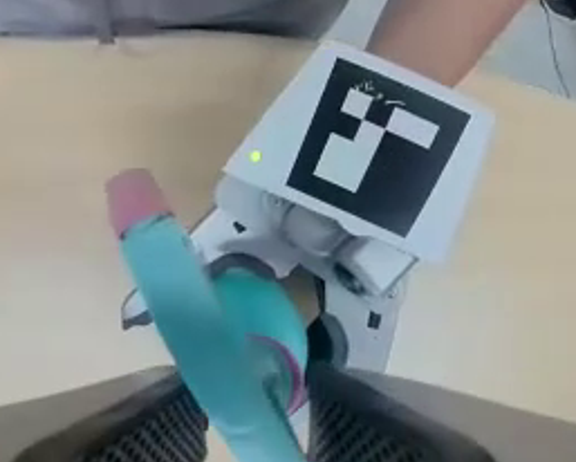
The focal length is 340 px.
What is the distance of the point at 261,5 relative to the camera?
26.1 cm

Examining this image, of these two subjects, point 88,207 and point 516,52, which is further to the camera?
point 516,52

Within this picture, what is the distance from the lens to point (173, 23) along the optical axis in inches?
10.46

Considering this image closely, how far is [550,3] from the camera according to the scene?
1.58m

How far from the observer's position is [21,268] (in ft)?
0.77

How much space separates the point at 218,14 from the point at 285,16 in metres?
0.07

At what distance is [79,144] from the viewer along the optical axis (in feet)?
0.83

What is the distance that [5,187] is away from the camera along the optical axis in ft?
0.78

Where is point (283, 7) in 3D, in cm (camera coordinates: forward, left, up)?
(27.2, 0.1, 20.4)

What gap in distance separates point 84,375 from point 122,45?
0.968ft

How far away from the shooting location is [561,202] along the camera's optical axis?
0.34 meters

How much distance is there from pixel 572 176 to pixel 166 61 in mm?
479

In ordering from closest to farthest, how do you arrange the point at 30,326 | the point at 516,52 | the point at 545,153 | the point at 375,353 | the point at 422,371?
the point at 375,353 < the point at 30,326 < the point at 422,371 < the point at 545,153 < the point at 516,52

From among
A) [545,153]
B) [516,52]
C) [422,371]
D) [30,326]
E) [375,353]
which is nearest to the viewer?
[375,353]

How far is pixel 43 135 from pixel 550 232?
523mm

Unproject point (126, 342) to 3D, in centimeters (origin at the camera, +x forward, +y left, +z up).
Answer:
(24.3, 12.4, -8.9)

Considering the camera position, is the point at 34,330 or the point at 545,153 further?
the point at 545,153

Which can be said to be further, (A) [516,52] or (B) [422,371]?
(A) [516,52]

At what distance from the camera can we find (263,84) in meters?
0.29

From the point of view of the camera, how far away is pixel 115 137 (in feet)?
0.86

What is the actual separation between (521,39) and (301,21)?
1880 millimetres

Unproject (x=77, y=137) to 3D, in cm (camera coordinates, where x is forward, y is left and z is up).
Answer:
(25.4, 18.3, 7.9)

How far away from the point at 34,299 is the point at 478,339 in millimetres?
393
